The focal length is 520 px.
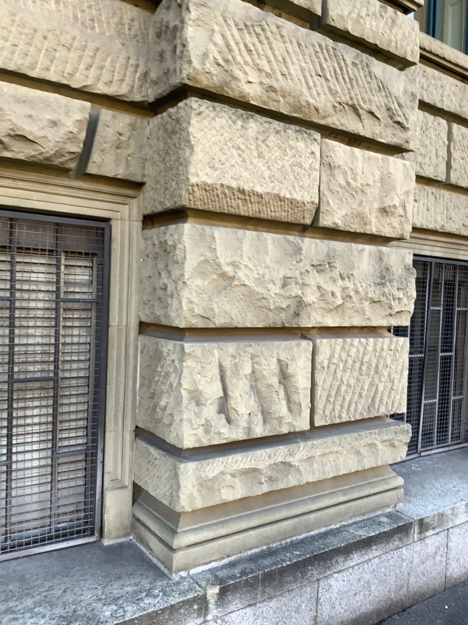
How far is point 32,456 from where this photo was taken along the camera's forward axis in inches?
96.8

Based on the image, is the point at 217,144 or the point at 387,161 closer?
the point at 217,144

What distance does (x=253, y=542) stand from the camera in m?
2.46

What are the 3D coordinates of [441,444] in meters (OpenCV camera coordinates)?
(1.77, 1.18, 4.41)

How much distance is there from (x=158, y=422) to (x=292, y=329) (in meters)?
0.77

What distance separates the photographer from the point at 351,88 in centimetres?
269

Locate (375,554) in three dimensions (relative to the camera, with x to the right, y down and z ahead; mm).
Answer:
(756, 1319, 2758)

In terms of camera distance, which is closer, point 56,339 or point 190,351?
point 190,351

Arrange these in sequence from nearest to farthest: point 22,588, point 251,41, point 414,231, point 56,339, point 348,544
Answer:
point 22,588 → point 251,41 → point 56,339 → point 348,544 → point 414,231

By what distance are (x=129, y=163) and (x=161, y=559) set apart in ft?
5.84

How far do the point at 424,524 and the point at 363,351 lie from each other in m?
1.07

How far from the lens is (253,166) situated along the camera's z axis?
2.32 metres

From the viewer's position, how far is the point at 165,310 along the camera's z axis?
2.29 metres

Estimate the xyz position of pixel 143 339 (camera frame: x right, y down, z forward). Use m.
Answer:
(-0.42, 0.16, 2.44)

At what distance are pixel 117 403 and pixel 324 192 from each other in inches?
57.8

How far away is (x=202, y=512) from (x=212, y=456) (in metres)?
0.27

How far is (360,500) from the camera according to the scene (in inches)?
113

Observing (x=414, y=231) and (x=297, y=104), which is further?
(x=414, y=231)

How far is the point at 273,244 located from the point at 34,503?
1.67 metres

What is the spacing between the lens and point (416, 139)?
3609 millimetres

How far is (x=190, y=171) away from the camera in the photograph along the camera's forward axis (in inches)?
85.4

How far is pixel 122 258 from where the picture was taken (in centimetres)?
251

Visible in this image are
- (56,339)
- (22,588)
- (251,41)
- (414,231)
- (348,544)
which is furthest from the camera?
(414,231)
